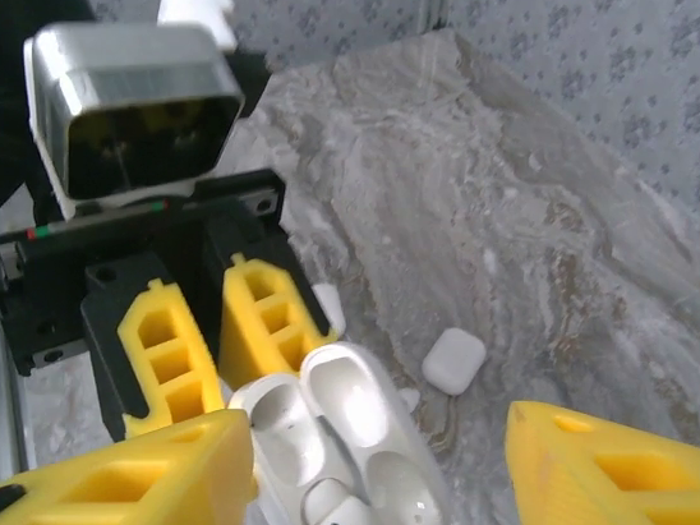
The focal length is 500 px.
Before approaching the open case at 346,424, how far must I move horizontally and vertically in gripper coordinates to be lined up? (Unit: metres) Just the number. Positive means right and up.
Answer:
(-0.008, -0.029)
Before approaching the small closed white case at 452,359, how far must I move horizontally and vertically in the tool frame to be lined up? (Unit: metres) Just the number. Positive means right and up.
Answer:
(0.070, -0.213)
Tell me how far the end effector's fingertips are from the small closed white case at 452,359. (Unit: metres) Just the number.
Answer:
0.362
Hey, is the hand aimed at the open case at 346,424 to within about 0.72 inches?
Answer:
No
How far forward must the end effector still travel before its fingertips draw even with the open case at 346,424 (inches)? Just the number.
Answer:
1.2
